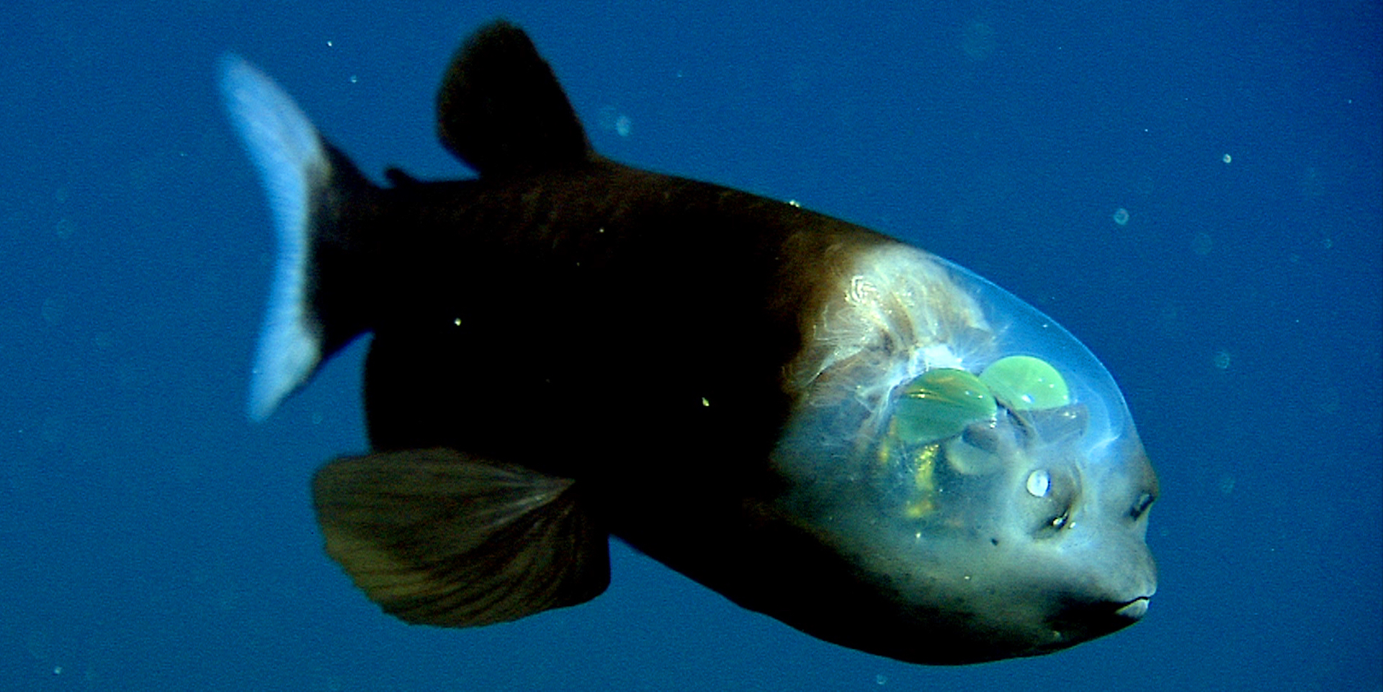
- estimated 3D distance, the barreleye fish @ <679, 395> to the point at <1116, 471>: 5.5 cm
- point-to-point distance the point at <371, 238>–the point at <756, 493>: 9.1 cm
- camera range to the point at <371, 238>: 20.6 cm
